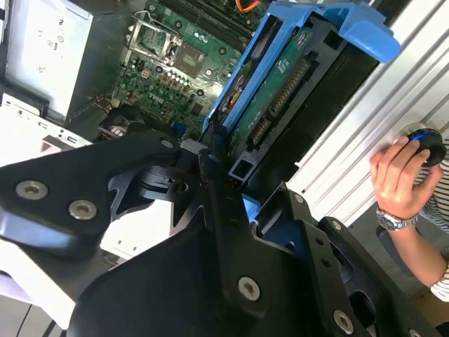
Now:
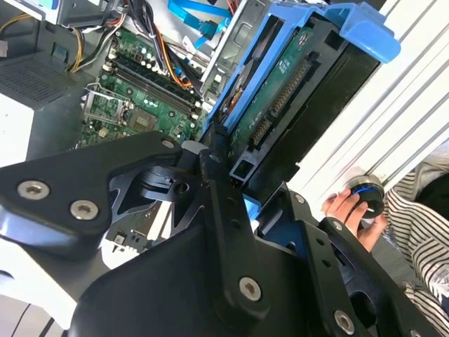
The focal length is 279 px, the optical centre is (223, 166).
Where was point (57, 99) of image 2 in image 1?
[111, 14]
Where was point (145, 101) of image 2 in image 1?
[196, 34]
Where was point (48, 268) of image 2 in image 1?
on the gripper
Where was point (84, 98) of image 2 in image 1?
[131, 29]
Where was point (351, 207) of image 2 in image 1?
[410, 153]
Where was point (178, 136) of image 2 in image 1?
[228, 75]
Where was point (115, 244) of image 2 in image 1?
hidden
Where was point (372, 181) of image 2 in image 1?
[430, 127]
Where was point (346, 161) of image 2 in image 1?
[402, 105]
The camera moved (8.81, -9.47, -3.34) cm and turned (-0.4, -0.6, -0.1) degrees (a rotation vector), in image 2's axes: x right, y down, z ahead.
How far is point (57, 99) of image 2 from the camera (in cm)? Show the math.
Same point in image 1: (111, 14)
Lens distortion: small
With the camera's turn undone = (111, 14) rotated by (0.4, 0.6, 0.1) degrees = (114, 12)
Shift in y = 12 − 99 = -87 px
Pixels from centre = 12 − 166 = -154 px
Depth = (focal length × move down − pixels from centre × move ahead) ÷ shift = (279 × (-9.47) − (-154) × (-3.34)) ÷ (-87) = (-2642.13 − 514.36) ÷ (-87) = -3156.49 ÷ (-87) = 36.3 cm
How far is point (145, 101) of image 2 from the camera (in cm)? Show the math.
Same point in image 1: (196, 34)
Lens distortion: small
With the camera's turn undone = (196, 34) rotated by (0.4, 0.6, 0.1) degrees = (199, 32)
Shift in y = 32 − 101 = -69 px
Pixels from centre = 32 − 166 = -134 px
Depth = (focal length × move down − pixels from centre × move ahead) ÷ shift = (279 × (-9.47) − (-134) × (-3.34)) ÷ (-69) = (-2642.13 − 447.56) ÷ (-69) = -3089.69 ÷ (-69) = 44.8 cm
